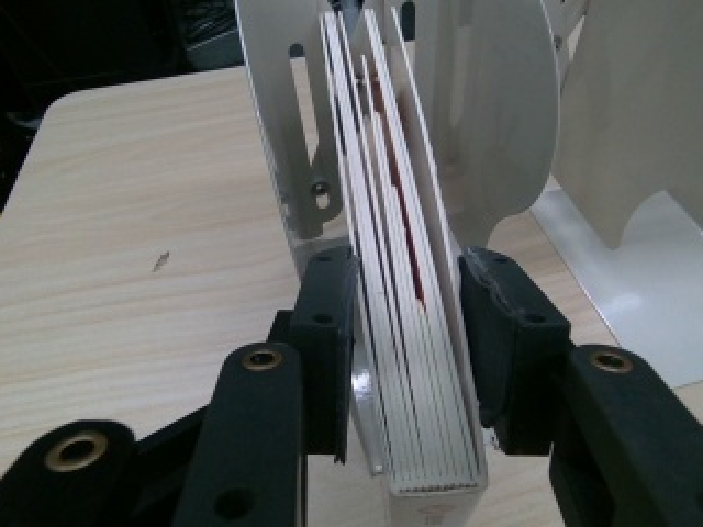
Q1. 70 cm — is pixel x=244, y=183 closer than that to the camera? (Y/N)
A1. Y

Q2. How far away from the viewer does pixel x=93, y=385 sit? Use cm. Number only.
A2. 23.5

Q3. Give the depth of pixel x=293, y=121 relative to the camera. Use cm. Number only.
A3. 20.8

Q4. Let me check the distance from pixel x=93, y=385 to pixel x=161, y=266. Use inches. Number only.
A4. 2.9

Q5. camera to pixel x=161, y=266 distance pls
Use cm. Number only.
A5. 28.0

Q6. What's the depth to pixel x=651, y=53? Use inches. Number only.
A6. 7.3

